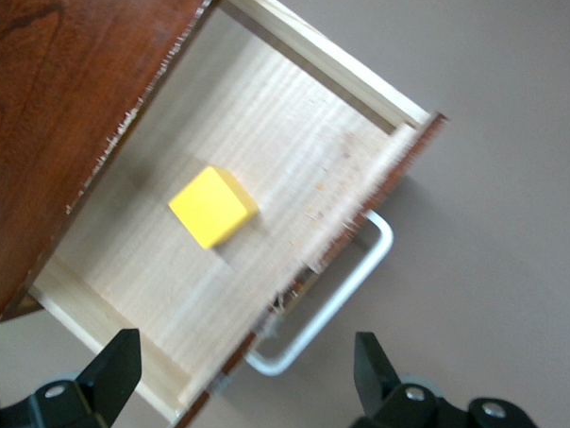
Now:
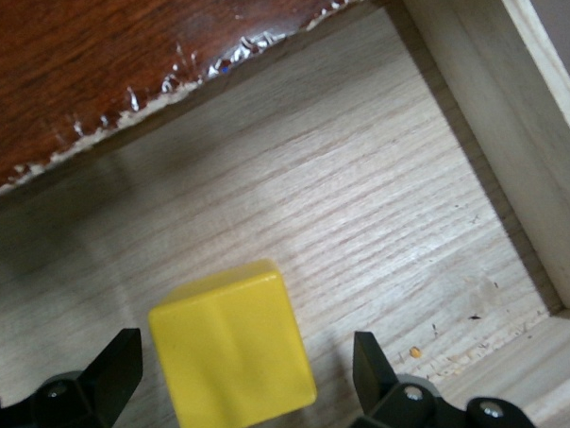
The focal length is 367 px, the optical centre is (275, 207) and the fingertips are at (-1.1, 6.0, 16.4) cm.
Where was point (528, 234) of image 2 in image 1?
[358, 98]
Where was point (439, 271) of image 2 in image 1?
[316, 140]
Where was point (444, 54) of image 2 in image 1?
[267, 26]
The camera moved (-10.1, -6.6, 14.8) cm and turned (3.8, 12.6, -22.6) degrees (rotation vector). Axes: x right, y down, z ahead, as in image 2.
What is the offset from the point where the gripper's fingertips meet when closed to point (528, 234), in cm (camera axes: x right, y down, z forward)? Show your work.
Same point in image 1: (358, 98)
Lens distortion: small
Without the rotation = (358, 98) rotated by (-3.8, -12.6, 22.6) degrees = (306, 150)
Disparity in x = 306 - 528 = -222 px
Pixels from centre = 306 - 275 = 31 px
Depth = (focal length · move right - pixels from centre · move ahead) / disparity = (367 · (-10.1) - 31 · 14.8) / (-222) = (-3706.7 - 458.8) / (-222) = -4165.5 / (-222) = 18.8 cm
Right of the camera = (x - centre x) · depth / focal length = (528 - 275) · 18.8 / 367 = 13.0 cm
Down from the camera = (y - centre y) · depth / focal length = (234 - 207) · 18.8 / 367 = 1.4 cm
Offset = (right, down, depth) - fingertips = (13.0, 1.4, 18.8) - (-1.1, 6.0, 16.4) = (14.1, -4.6, 2.4) cm
Between the fingers? no
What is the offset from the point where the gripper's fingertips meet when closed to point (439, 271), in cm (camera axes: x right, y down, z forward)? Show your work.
Same point in image 1: (316, 140)
Lens distortion: small
Without the rotation = (316, 140) rotated by (-3.8, -12.6, 22.6) degrees = (255, 170)
Disparity in x = 255 - 439 = -184 px
Pixels from centre = 255 - 275 = -20 px
Depth = (focal length · move right - pixels from centre · move ahead) / disparity = (367 · (-10.1) - (-20) · 14.8) / (-184) = (-3706.7 - (-296)) / (-184) = -3410.7 / (-184) = 18.5 cm
Right of the camera ≈ 8.4 cm
Down from the camera ≈ 3.3 cm
Offset = (right, down, depth) - fingertips = (8.4, 3.3, 18.5) - (-1.1, 6.0, 16.4) = (9.5, -2.7, 2.1) cm
Between the fingers? no
